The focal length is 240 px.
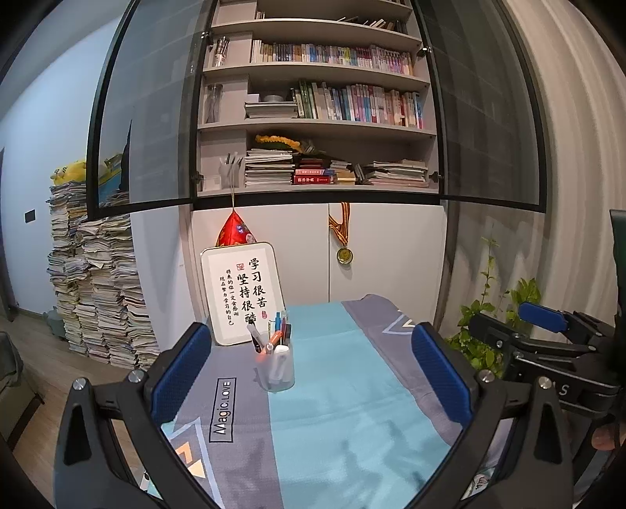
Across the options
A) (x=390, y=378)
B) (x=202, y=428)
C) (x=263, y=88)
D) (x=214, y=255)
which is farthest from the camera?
(x=263, y=88)

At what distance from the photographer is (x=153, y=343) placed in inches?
36.43

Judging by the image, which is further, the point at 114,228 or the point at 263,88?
the point at 263,88

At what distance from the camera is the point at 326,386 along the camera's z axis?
1.341ft

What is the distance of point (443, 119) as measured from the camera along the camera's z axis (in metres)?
0.83

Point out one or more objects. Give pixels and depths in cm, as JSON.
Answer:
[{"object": "desk", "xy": [352, 411], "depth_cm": 34.1}]

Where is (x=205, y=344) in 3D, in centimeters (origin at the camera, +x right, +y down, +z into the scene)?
(-5.2, 4.3, 10.1)

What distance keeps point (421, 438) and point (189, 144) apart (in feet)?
3.45

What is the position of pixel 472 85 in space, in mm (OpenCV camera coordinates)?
(649, -697, 634)

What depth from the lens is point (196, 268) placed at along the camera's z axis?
0.85m

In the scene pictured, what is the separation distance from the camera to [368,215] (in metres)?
0.89

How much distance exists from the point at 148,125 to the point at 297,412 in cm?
98.1

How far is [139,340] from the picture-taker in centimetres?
91.6

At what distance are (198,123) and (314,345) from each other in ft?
2.88

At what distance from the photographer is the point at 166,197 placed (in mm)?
704

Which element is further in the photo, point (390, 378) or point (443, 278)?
point (443, 278)

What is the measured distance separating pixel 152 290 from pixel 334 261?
74.3 centimetres

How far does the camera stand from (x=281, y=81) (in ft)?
2.87
